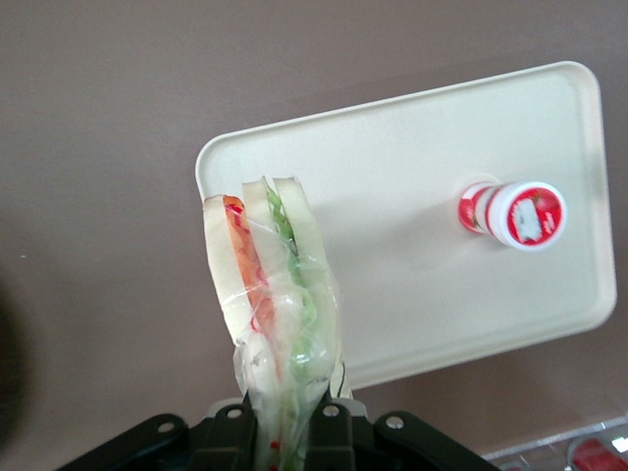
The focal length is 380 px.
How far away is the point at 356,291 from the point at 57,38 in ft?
1.099

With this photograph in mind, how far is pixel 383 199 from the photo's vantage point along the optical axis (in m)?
0.349

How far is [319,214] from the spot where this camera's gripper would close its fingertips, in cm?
20.0

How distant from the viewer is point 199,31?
0.319 m

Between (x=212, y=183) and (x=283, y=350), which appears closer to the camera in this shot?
(x=283, y=350)

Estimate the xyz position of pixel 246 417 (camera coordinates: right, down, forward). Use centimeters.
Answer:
(-2.1, 5.2, 11.2)

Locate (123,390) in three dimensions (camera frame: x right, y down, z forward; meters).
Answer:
(-0.188, 0.144, 0.366)

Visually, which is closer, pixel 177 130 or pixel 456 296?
pixel 177 130

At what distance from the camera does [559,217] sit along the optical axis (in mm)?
273

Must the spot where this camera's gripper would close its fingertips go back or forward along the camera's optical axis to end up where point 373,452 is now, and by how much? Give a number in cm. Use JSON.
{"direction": "back", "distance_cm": 6.0}

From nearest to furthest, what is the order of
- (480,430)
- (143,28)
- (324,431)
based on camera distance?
1. (324,431)
2. (143,28)
3. (480,430)

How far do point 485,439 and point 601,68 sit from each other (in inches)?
15.03

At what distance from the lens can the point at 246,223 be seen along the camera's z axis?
0.564ft

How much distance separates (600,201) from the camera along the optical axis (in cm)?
36.6

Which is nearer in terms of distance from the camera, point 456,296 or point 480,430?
point 456,296

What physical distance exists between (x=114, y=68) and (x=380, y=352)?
0.352 meters

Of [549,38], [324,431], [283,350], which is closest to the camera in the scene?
[324,431]

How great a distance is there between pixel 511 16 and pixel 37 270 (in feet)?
1.579

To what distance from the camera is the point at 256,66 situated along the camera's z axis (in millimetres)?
327

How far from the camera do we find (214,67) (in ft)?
1.064

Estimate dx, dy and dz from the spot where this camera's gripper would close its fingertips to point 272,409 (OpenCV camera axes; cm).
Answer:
(-0.2, 0.2, -4.1)

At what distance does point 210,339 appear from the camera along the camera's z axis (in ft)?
1.193

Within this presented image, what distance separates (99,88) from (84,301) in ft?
0.623

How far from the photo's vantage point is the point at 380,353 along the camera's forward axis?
37.6cm

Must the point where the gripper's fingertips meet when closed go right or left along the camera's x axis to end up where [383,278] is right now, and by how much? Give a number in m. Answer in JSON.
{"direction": "right", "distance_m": 0.075}

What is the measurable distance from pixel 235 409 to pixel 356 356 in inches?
10.78

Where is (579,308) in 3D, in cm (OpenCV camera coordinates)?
(26.7, 6.9, 38.5)
